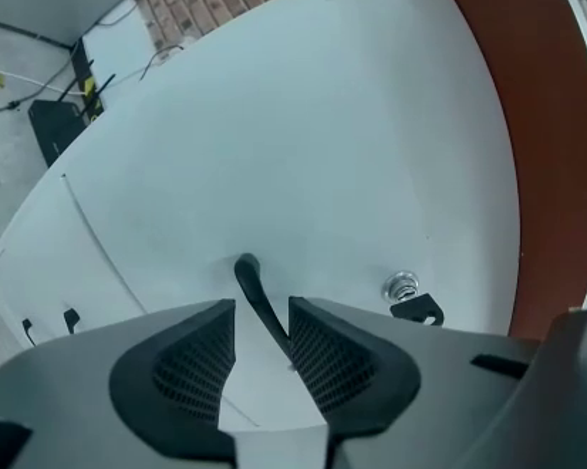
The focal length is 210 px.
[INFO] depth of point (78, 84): 17.2 in
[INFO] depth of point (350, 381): 3.1 in
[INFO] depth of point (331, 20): 3.3 in
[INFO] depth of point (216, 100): 3.3 in
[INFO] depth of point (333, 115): 4.1 in
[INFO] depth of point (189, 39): 19.0 in
